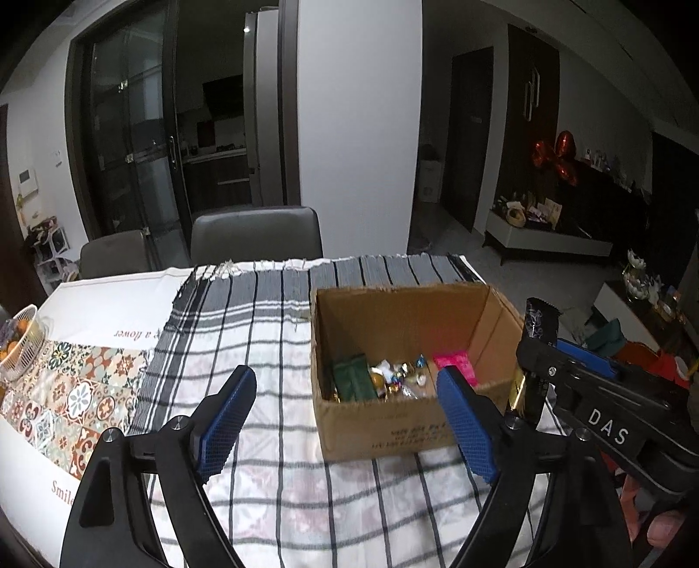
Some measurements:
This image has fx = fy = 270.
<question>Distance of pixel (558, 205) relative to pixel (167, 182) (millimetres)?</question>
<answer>3093 mm</answer>
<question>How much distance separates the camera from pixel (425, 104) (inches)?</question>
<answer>107.3 in</answer>
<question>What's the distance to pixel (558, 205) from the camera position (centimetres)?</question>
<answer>181.7 cm</answer>
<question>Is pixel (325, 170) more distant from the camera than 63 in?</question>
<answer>nope</answer>
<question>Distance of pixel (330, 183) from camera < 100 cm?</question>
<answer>nope</answer>
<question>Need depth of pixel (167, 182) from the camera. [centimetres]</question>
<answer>120.8 cm</answer>
